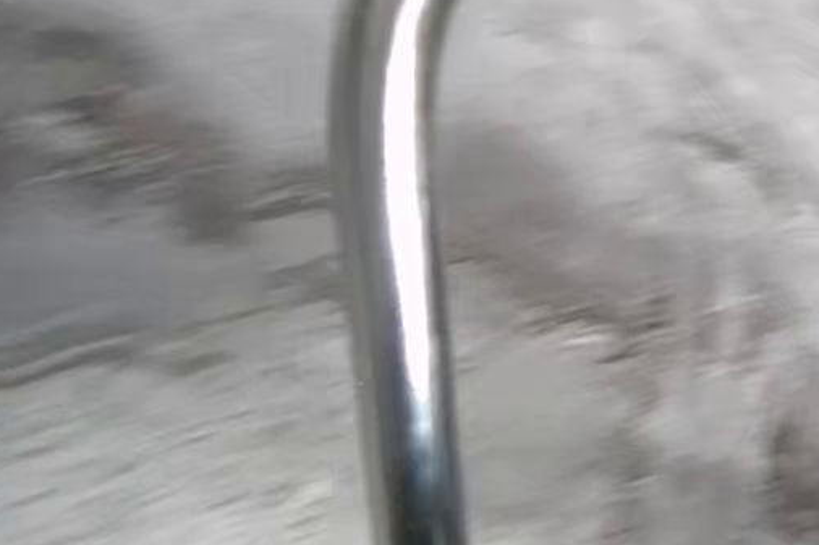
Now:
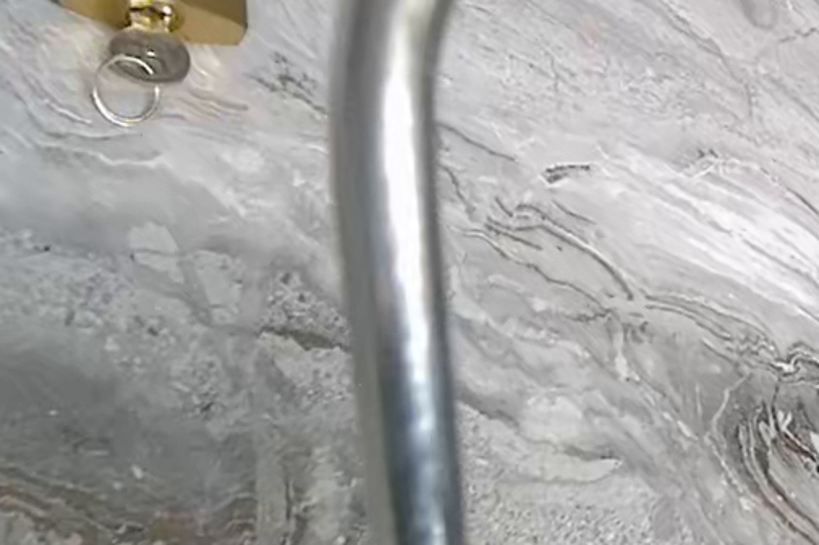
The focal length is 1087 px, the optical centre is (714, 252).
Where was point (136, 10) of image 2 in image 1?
out of view
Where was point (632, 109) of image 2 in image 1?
out of view
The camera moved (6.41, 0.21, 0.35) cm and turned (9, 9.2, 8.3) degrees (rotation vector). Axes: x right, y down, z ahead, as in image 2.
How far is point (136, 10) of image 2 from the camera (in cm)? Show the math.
Match in image 1: out of view, so can't triangulate
Depth by eye ≈ 30.0 cm
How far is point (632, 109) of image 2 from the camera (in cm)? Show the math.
Match in image 1: out of view, so can't triangulate
Depth by eye ≈ 44.0 cm
